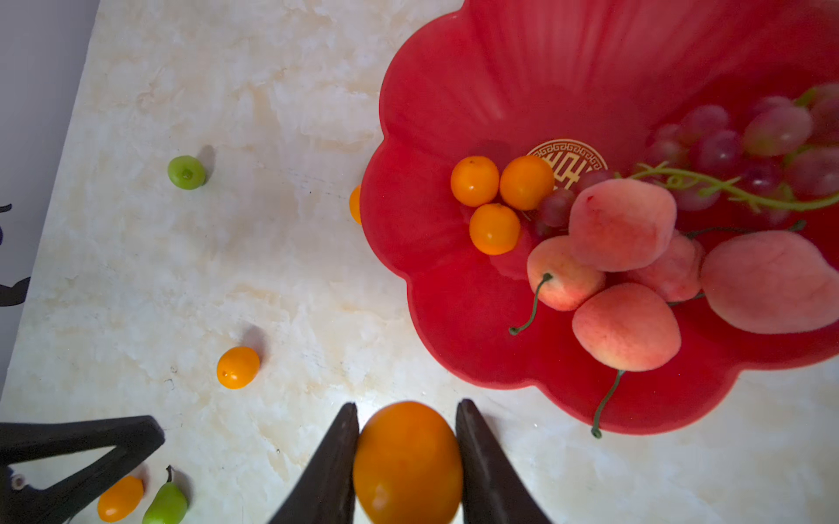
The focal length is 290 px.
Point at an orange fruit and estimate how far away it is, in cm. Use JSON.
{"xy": [409, 466], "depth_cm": 7.6}
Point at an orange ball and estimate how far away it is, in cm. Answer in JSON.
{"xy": [528, 173], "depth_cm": 18.1}
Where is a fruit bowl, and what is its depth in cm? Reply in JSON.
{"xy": [514, 75], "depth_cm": 19.8}
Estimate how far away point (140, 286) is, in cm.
32.5
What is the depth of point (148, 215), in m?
0.329
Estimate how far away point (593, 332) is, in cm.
15.5
